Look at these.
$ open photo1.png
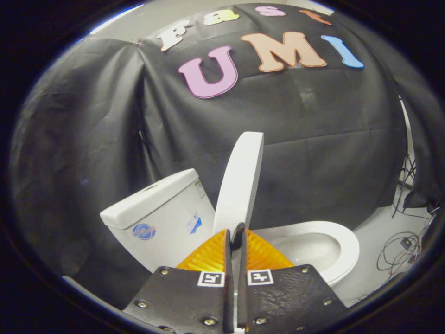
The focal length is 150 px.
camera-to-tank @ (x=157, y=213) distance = 29.7 cm
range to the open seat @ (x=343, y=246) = 24.9 cm
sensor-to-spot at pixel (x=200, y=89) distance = 70.0 cm
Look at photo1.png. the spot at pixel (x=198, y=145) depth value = 77.9 cm
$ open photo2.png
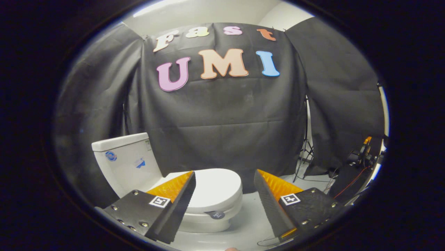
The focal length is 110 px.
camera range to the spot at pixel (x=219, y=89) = 78.0 cm
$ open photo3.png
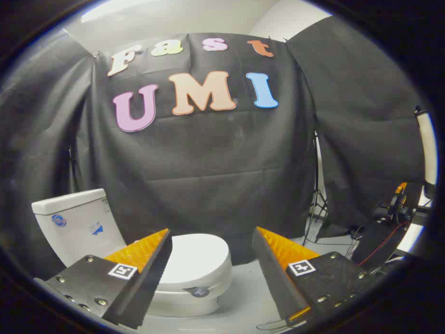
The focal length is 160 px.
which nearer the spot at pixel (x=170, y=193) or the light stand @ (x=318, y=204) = the spot at pixel (x=170, y=193)
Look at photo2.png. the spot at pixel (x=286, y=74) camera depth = 72.9 cm
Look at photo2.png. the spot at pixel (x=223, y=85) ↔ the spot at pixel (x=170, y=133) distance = 57.1 cm
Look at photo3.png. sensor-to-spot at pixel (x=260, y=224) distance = 83.8 cm
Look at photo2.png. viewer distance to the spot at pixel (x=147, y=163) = 49.1 cm
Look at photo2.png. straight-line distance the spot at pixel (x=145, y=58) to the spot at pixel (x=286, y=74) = 133.2 cm
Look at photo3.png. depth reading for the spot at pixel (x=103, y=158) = 74.5 cm
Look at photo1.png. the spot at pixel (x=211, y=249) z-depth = 9.9 cm
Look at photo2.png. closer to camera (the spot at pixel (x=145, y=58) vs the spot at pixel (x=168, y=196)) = the spot at pixel (x=168, y=196)
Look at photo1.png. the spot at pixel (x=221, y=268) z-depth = 7.6 cm
